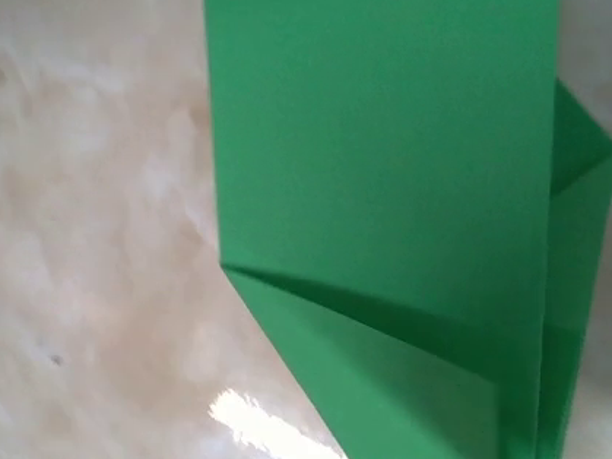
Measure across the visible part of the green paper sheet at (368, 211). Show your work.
Actual size: about 10.3 cm
Endpoints: (218, 211), (608, 211)
Size in pixels = 608 - 218 = 390 px
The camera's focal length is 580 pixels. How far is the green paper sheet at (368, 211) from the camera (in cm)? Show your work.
Distance = focal length * actual size / size in pixels = 580 * 10.3 / 390 = 15.3 cm
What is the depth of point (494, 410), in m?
0.138
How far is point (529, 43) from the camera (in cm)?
12.8
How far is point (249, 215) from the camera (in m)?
0.169
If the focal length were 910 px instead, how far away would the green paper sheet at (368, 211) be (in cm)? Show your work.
Distance = focal length * actual size / size in pixels = 910 * 10.3 / 390 = 24.0 cm
